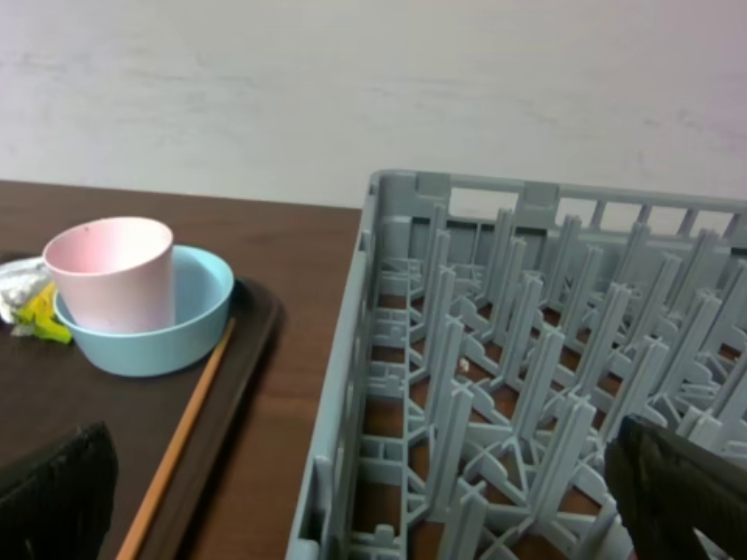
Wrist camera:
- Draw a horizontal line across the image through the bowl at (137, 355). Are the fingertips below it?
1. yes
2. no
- 1
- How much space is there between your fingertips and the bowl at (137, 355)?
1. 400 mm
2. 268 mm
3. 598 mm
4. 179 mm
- 2
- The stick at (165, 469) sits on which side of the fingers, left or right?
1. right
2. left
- 2
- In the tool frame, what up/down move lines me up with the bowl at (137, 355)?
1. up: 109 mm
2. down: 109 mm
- 2
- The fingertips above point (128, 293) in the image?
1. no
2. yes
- 1
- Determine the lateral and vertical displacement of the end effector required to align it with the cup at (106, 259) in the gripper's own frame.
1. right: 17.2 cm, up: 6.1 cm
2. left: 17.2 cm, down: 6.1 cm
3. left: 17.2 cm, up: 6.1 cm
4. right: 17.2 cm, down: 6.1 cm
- 2
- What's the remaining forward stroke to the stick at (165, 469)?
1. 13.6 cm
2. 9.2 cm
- 1
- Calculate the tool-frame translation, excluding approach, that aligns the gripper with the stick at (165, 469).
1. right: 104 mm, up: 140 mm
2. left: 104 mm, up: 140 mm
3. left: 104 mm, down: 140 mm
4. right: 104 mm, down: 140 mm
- 3
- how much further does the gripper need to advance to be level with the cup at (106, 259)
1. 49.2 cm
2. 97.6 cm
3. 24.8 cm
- 3
